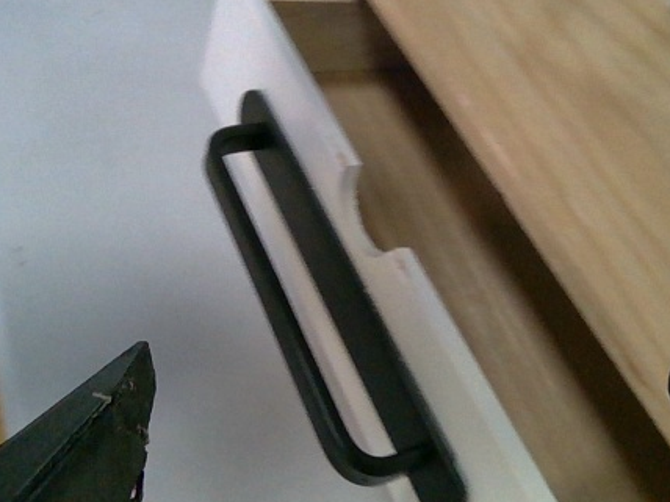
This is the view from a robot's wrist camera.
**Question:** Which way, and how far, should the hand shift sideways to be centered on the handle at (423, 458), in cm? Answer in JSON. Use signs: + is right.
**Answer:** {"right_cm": 1.8}

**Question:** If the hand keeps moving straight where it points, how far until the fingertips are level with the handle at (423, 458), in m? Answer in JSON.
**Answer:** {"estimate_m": 0.071}

